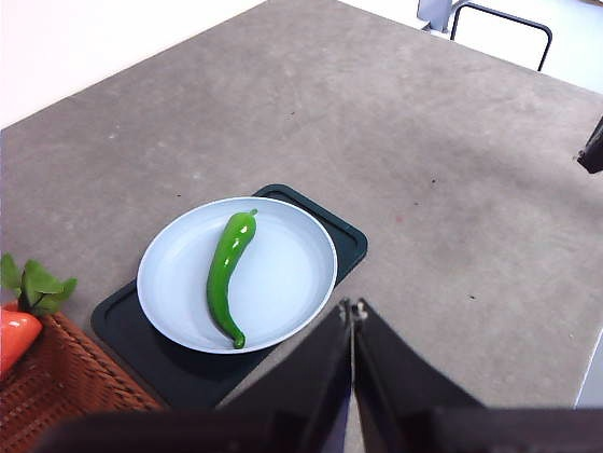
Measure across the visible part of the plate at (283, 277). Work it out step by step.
Actual size ≈ 20.3 cm
Opposite edges: (140, 299), (334, 251)
Size in pixels = √((334 − 140)² + (299 − 251)²) = 200 px
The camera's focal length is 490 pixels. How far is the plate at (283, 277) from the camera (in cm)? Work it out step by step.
Distance = focal length × actual size / size in pixels = 490 × 20.3 / 200 = 49.7 cm
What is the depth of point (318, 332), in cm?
10.8
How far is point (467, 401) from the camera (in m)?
0.08
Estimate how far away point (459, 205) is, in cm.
63.4
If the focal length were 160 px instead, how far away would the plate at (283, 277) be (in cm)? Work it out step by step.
Distance = focal length × actual size / size in pixels = 160 × 20.3 / 200 = 16.2 cm
